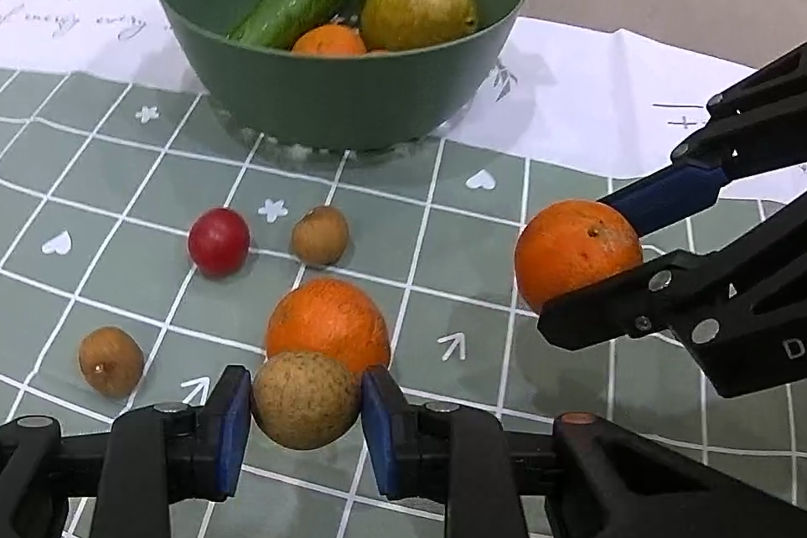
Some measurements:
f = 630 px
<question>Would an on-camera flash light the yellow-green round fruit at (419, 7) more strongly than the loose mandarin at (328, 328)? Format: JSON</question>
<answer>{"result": "no"}</answer>
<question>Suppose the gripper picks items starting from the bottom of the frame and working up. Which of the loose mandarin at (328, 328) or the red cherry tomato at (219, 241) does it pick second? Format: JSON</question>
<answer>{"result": "the red cherry tomato"}</answer>
